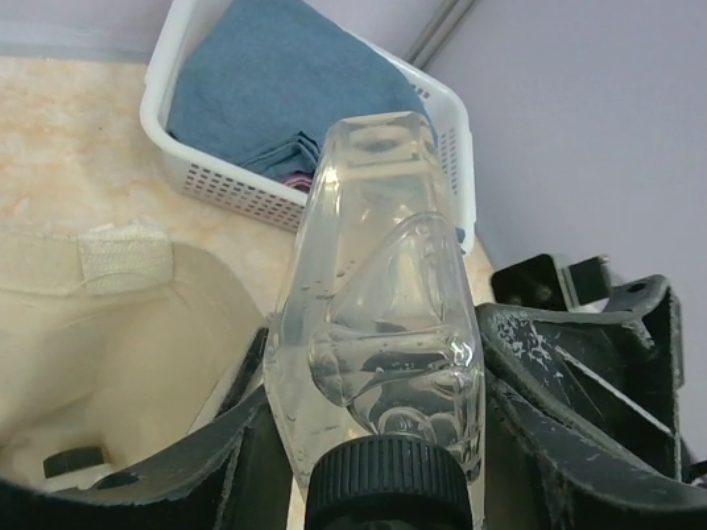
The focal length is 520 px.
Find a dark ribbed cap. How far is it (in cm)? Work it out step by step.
Pixel: (388, 514)
Endpoints: (306, 507), (470, 507)
Size in pixels = 470 − 306 = 164 px
Real size ≈ 3.3 cm
Depth = focal length × real size ÷ size in pixels = 520 × 3.3 ÷ 164 = 10.5 cm
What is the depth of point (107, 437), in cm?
37.3
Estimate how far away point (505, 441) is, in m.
0.11
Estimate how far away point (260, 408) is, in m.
0.11
